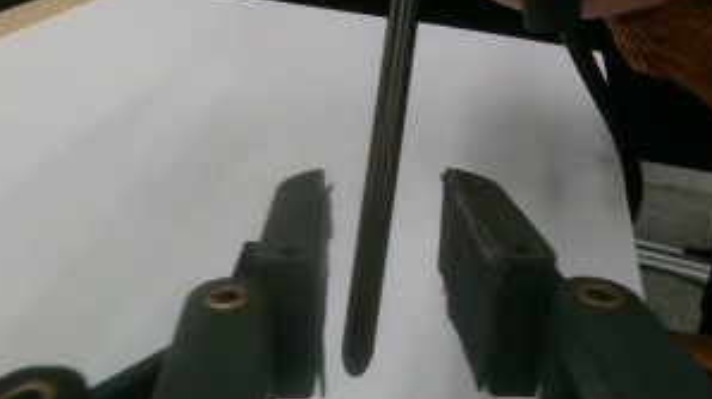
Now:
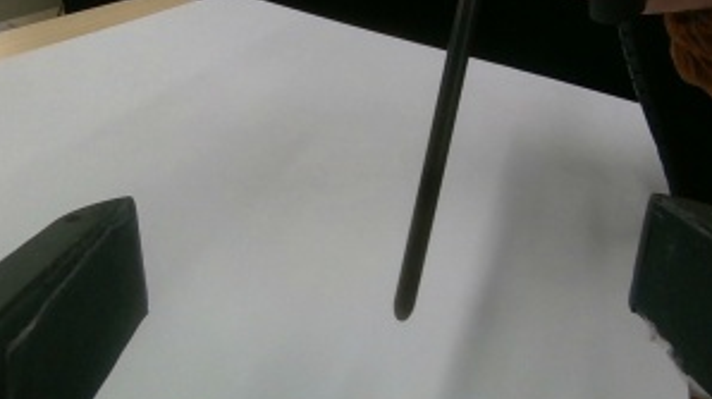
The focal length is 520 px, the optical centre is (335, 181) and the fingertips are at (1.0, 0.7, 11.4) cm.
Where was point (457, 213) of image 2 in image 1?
[420, 191]
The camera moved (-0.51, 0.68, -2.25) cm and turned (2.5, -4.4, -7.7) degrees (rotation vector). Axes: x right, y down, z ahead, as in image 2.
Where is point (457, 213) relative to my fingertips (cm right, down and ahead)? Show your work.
Same point in image 1: (420, 191)
Lens distortion: small
With the camera's turn undone = (420, 191) rotated by (-2.5, 4.4, 7.7) degrees = (458, 228)
Parallax in y = 228 - 213 = 15 px
Pixels from centre = 228 - 181 = 47 px
Depth = (focal length * move down - pixels from centre * move ahead) / parallax = (520 * 0.68 - 47 * (-2.25)) / 15 = (353.6 - (-105.75)) / 15 = 459.35 / 15 = 30.6 cm
Right of the camera = (x - centre x) * depth / focal length = (457 - 335) * 30.6 / 520 = 7.2 cm
Down from the camera = (y - centre y) * depth / focal length = (213 - 181) * 30.6 / 520 = 1.9 cm
Offset = (right, down, depth) - fingertips = (7.2, 1.9, 30.6) - (1.0, 0.7, 11.4) = (6.2, 1.2, 19.2) cm
Between the fingers? no
